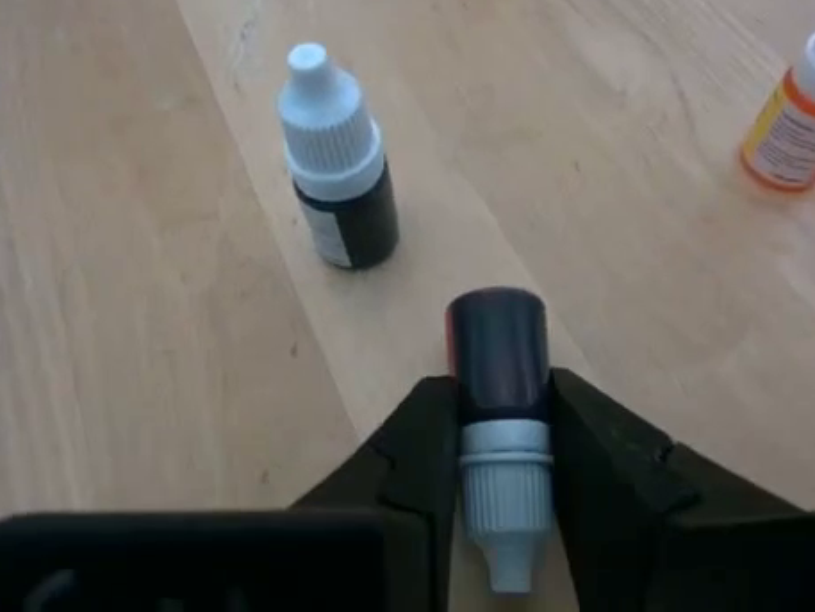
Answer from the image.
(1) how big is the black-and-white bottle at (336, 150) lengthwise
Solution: 0.040 metres
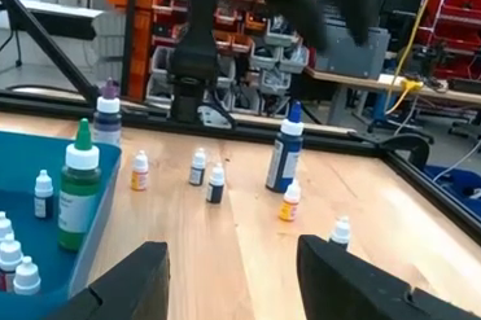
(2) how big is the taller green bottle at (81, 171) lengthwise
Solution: 0.116 metres
